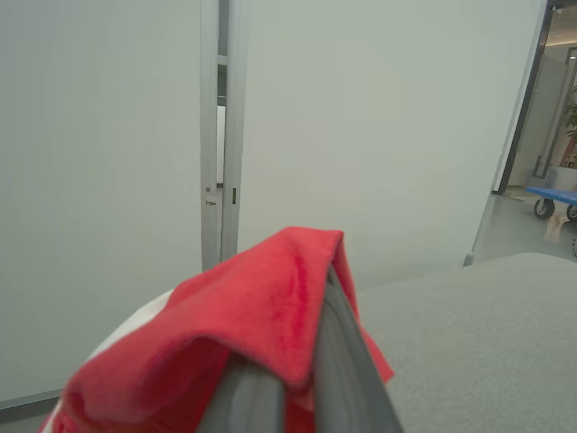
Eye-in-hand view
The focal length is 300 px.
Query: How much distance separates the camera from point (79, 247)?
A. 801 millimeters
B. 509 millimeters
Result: B
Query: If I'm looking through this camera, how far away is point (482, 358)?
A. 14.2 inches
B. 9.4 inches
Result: A
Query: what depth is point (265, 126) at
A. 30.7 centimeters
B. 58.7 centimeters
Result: B
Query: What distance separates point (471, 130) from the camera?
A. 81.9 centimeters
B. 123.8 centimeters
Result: A
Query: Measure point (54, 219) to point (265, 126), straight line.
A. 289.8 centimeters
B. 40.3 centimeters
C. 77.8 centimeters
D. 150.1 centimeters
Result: B
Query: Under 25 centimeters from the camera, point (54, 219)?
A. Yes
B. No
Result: B
